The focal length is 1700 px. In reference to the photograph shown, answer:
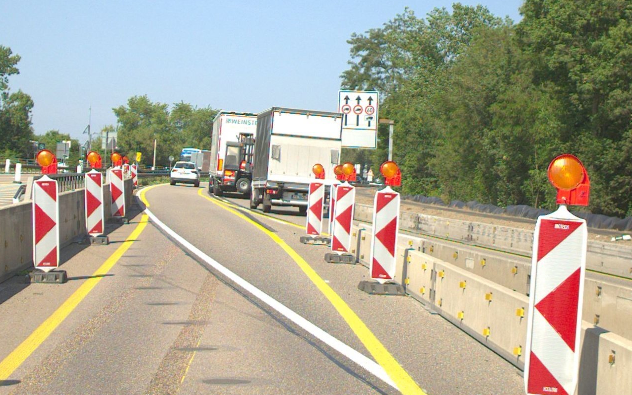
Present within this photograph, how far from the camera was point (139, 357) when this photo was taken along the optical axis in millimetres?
12524

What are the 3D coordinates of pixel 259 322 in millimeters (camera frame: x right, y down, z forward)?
(-507, 1111, 15225)

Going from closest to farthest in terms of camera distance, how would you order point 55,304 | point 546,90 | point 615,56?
1. point 55,304
2. point 615,56
3. point 546,90

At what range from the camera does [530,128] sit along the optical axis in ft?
252

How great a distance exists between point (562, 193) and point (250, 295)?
54320mm

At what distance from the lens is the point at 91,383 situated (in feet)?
36.3

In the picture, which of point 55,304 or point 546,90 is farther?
point 546,90

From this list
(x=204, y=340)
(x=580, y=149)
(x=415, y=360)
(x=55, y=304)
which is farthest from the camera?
(x=580, y=149)

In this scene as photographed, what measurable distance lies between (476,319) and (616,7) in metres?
53.4

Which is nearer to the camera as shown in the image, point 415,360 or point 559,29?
point 415,360

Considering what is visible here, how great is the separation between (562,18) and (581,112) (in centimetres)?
401

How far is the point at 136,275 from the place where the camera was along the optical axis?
67.0 feet

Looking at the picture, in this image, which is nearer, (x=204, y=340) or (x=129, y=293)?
(x=204, y=340)

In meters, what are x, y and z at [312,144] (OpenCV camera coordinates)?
(-0.12, -1.66, 53.05)

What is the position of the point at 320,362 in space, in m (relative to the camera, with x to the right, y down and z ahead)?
(0.03, 1.19, 12.41)

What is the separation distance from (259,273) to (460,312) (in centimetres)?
526

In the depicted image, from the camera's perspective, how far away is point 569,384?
979 cm

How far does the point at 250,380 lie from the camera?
1129 centimetres

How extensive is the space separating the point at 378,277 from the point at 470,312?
7100 millimetres

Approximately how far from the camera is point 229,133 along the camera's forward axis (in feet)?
259

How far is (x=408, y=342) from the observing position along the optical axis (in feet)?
46.8

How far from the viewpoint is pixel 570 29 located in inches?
2541

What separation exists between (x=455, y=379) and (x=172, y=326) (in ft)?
12.1
